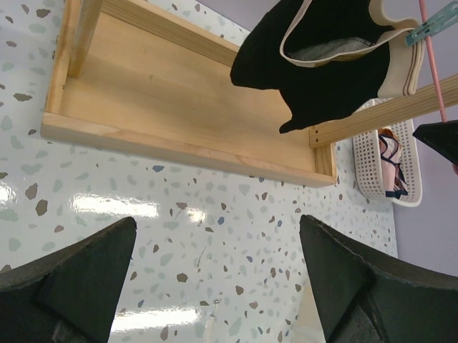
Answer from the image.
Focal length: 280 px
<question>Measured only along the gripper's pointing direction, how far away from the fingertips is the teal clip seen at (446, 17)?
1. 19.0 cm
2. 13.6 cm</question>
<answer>1</answer>
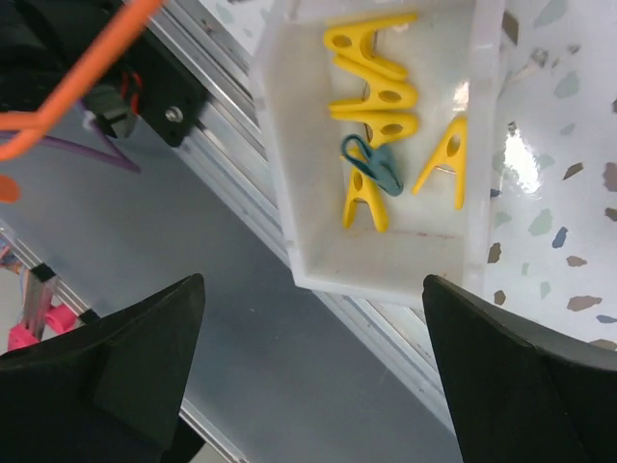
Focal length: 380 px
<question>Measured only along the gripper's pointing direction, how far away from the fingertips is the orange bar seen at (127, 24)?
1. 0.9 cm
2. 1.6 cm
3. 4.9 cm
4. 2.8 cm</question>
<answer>3</answer>
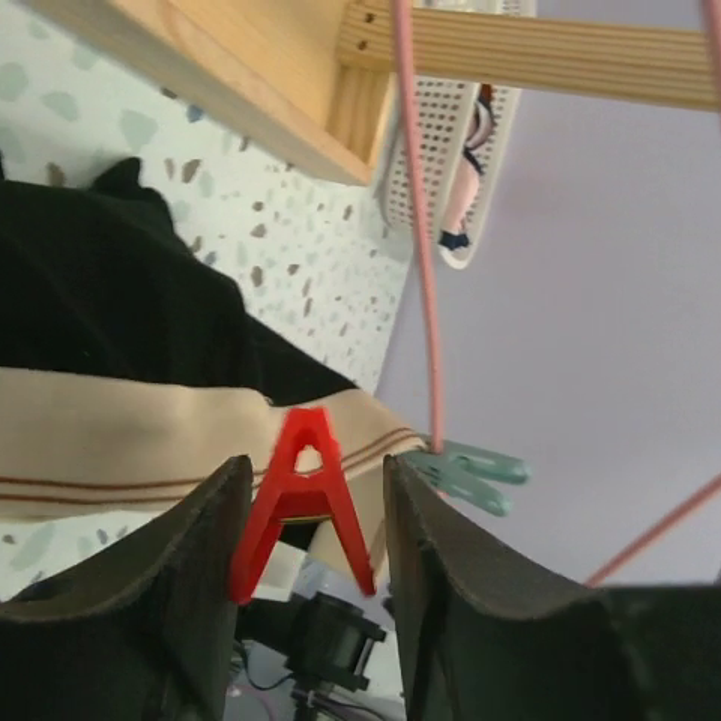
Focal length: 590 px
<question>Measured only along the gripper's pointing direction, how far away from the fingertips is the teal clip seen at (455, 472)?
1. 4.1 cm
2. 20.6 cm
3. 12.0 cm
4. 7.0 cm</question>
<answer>1</answer>
